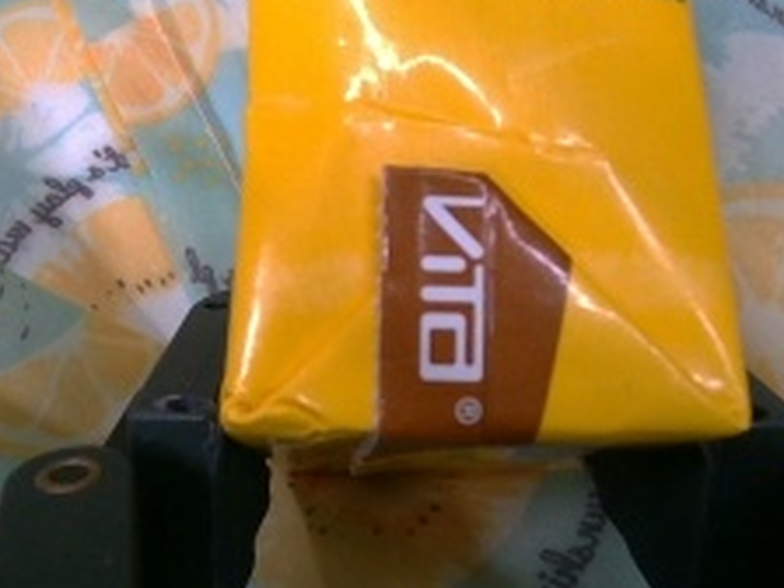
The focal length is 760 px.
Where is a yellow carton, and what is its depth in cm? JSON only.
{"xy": [484, 302], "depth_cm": 5.9}
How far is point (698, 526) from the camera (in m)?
0.065
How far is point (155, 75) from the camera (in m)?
0.132
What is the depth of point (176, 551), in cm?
6.7
